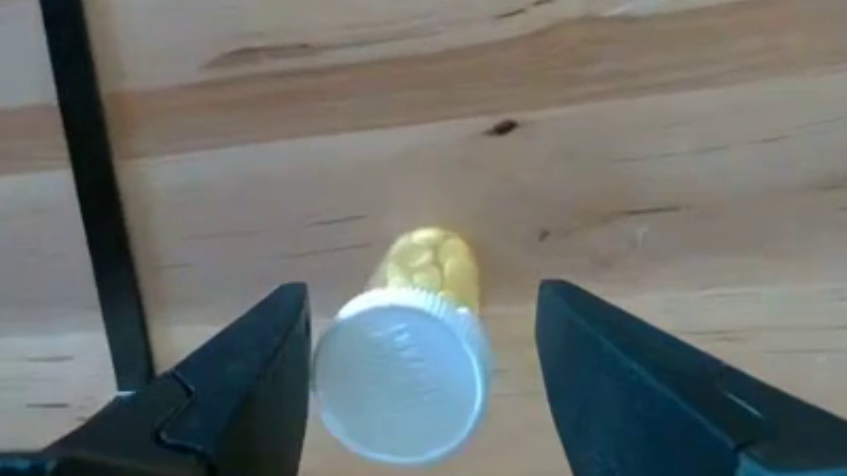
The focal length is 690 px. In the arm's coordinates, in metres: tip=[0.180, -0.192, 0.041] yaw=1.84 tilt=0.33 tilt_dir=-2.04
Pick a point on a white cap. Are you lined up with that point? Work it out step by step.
White cap: at (405, 352)
Where the gripper would land: (434, 310)
Error right in the picture ≈ -0.003 m
Error up in the picture ≈ -0.004 m
Picture right, in the arm's axes = (cos(yaw), sin(yaw)) = (cos(1.84), sin(1.84)) = (-0.266, 0.964)
Picture up, in the arm's axes = (-sin(yaw), cos(yaw)) = (-0.964, -0.266)
Move = error right · picture right + error up · picture up = -0.003 · (-0.266, 0.964) + (-0.004) · (-0.964, -0.266) = (0.005, -0.002) m
New position = tip + move = (0.180, -0.192) + (0.005, -0.002) = (0.185, -0.194) m
Length of the move = √(0.005² + (-0.002)²) = 0.005 m
Lined up (within 0.02 m)? 0.005 < 0.02, so yes
